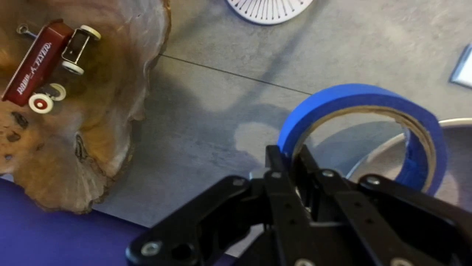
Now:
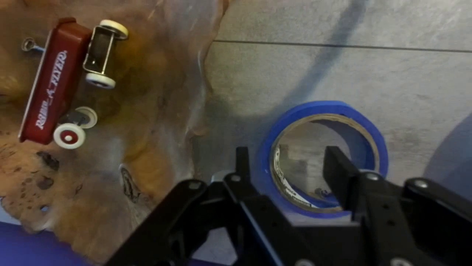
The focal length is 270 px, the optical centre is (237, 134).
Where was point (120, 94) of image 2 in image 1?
[87, 79]
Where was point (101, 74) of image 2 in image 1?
[74, 63]
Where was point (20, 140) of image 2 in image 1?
[2, 99]
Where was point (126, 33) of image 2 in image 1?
[99, 37]
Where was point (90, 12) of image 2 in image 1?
[76, 16]
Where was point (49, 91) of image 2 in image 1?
[32, 68]
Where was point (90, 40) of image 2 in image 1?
[71, 38]
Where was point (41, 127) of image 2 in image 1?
[20, 93]
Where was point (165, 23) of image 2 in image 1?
[129, 37]
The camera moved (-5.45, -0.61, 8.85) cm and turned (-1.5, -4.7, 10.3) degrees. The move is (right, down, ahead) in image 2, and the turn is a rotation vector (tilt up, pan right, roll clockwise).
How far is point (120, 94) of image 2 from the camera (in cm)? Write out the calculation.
Match in image 1: (87, 79)
Lens distortion: small
With the camera's turn undone = (87, 79) rotated by (1.5, 4.7, -10.3) degrees = (107, 99)
Shift in x = 107 - 120 = -13 px
Pixels from centre = 107 - 237 = -130 px
Depth = (focal length · move right - pixels from centre · move ahead) / shift = (270 · (-5.45) - (-130) · 8.85) / (-13) = (-1471.5 - (-1150.5)) / (-13) = -321 / (-13) = 24.7 cm
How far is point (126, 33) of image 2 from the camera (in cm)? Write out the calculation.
Match in image 1: (99, 37)
Lens distortion: small
With the camera's turn undone = (99, 37) rotated by (1.5, 4.7, -10.3) degrees = (110, 57)
Shift in y = 57 - 33 = 24 px
Pixels from centre = 57 - 134 = -77 px
Depth = (focal length · move down - pixels from centre · move ahead) / shift = (270 · (-0.61) - (-77) · 8.85) / 24 = (-164.7 - (-681.45)) / 24 = 516.75 / 24 = 21.5 cm
